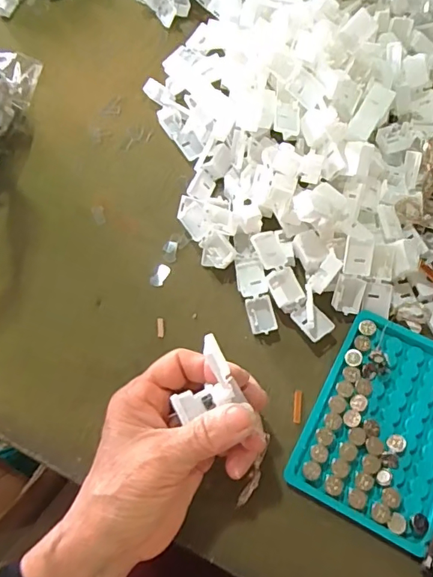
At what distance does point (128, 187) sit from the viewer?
0.400 metres

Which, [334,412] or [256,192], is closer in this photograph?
[334,412]

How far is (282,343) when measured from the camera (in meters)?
0.340

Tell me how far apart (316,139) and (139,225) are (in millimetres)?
154

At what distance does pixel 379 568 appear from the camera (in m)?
0.280

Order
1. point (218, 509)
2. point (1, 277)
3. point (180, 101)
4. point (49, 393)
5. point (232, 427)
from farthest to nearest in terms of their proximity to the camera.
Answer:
point (180, 101)
point (1, 277)
point (49, 393)
point (218, 509)
point (232, 427)

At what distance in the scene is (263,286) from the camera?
1.130 feet

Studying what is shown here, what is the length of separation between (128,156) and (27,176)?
0.088 meters

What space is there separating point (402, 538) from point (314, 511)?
0.176ft

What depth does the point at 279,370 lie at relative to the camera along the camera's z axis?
0.333 m

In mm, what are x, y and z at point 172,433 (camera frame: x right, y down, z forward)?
(-24, 80, 259)

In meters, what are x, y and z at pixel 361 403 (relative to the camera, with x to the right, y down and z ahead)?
(0.096, 0.076, 0.310)

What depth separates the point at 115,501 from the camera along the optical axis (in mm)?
244

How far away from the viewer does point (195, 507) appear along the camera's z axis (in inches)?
11.63

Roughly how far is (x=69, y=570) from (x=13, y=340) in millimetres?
166

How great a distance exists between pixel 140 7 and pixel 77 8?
67 mm

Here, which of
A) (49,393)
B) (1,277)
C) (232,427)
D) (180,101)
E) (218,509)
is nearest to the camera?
(232,427)

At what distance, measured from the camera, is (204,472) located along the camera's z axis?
0.982ft

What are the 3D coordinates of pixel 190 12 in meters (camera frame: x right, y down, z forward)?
(-0.026, -0.274, 0.478)

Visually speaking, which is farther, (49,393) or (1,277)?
(1,277)

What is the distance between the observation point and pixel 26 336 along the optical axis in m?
0.352

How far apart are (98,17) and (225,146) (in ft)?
0.738

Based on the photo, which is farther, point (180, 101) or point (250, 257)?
point (180, 101)
